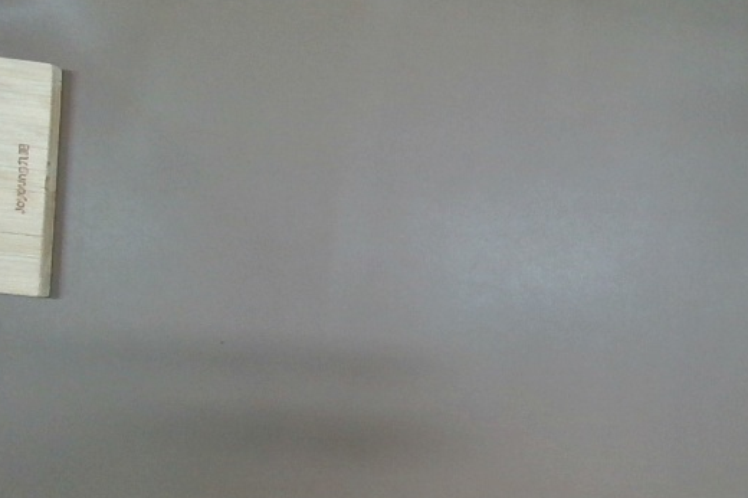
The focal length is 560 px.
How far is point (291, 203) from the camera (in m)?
0.592
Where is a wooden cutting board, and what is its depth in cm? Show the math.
Position in the image: (26, 85)
Edges: (27, 62), (27, 294)
Span in pixels = 294 - 62 = 232 px
Real span ≈ 23.4 cm
Distance from the camera = focal length · real span / span in pixels = 560 · 23.4 / 232 = 56.5 cm
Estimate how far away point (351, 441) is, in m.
0.605
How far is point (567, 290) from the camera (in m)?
0.606
